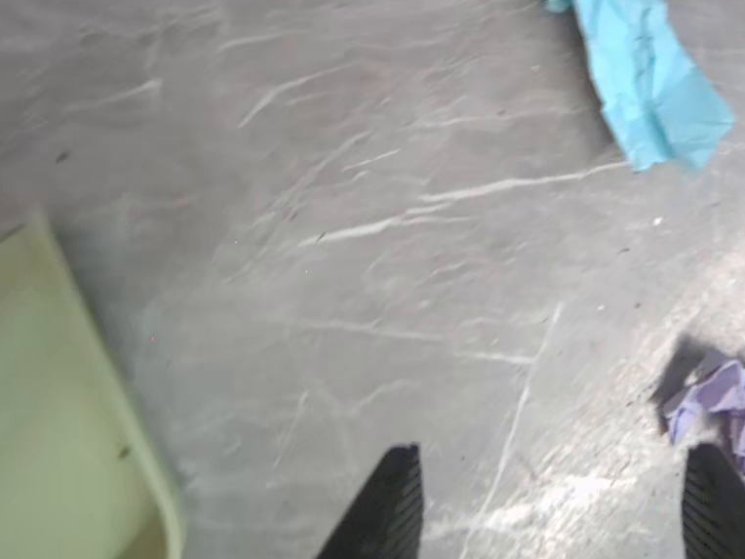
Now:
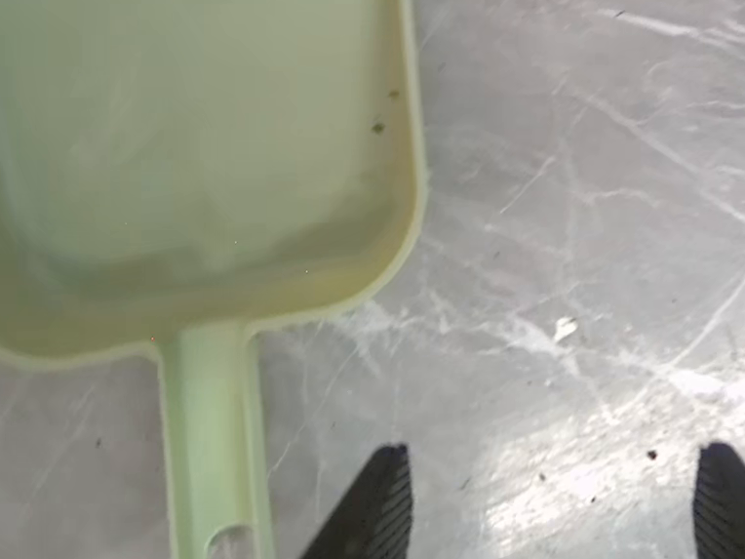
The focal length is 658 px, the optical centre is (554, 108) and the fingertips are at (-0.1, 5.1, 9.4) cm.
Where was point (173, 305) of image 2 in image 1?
out of view
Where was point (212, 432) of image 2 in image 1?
out of view
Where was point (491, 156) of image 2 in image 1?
[247, 420]
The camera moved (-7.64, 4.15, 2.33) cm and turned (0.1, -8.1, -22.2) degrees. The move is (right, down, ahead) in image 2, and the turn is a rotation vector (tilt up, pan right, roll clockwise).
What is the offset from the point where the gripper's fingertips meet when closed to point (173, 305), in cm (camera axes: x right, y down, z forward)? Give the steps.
Same point in image 1: out of view, so can't triangulate
Estimated depth ≈ 18.6 cm
Right of the camera ≈ -10.8 cm
Down from the camera ≈ 5.2 cm
From the fingertips = (right, down, depth) - fingertips = (-10.8, 5.2, 18.6) - (-0.1, 5.1, 9.4) = (-10.7, 0.1, 9.2) cm
Would closing now pinch that exact spot? no
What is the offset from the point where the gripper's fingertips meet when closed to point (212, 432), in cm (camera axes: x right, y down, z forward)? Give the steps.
Same point in image 1: out of view, so can't triangulate
Estimated depth ≈ 16.4 cm
Right of the camera ≈ -8.5 cm
Down from the camera ≈ 7.6 cm
From the fingertips = (right, down, depth) - fingertips = (-8.5, 7.6, 16.4) - (-0.1, 5.1, 9.4) = (-8.4, 2.5, 7.0) cm
Would closing now pinch that exact spot? no
